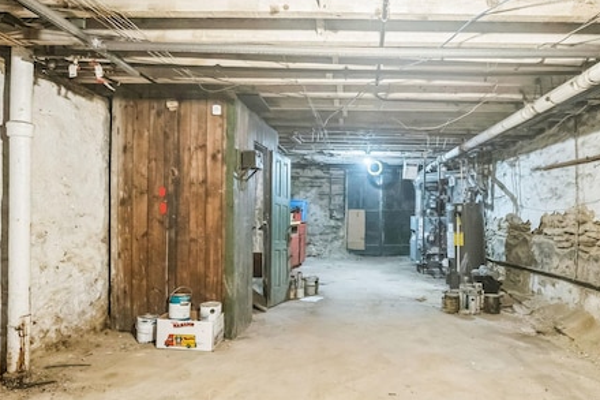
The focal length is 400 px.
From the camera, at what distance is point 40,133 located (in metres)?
3.32

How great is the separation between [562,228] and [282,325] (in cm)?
340

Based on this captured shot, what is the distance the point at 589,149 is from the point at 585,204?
58 cm

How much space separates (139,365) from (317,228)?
7.71 m

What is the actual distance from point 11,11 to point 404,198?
9487 mm

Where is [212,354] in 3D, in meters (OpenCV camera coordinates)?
(-0.71, 1.28, 3.51)

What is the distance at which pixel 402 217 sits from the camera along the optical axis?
35.1ft

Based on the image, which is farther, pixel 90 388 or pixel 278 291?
pixel 278 291

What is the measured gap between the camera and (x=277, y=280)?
543cm

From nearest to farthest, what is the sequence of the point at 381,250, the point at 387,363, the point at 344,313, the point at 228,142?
the point at 387,363 < the point at 228,142 < the point at 344,313 < the point at 381,250

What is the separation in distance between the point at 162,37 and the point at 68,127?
1.44m

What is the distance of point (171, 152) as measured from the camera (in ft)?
13.2

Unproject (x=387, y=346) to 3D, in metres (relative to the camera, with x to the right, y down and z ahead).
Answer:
(0.82, 1.33, 3.65)

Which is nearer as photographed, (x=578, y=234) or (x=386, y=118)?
(x=578, y=234)

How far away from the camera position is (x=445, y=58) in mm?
2504

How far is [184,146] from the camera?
4.00 metres

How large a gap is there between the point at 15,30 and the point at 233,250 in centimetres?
231

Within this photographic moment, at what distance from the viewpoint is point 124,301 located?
4.11 metres

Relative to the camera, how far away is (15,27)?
268 centimetres

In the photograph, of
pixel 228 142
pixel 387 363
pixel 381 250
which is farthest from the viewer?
pixel 381 250

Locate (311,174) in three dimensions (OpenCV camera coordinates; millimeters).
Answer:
(362, -727, 10987)

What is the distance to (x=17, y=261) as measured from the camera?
2962mm

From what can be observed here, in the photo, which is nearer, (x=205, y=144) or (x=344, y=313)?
(x=205, y=144)
